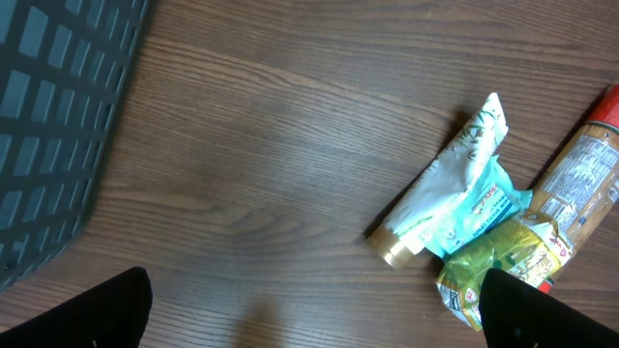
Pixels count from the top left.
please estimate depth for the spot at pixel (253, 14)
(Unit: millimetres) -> 344mm
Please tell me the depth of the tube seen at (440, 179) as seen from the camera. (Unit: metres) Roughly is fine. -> 0.34m
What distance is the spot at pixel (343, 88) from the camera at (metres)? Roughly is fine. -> 0.36m
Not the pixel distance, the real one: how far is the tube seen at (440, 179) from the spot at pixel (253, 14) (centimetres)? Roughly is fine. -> 27cm
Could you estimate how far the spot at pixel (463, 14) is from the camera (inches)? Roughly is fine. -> 14in
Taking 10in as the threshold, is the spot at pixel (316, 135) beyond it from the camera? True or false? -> true
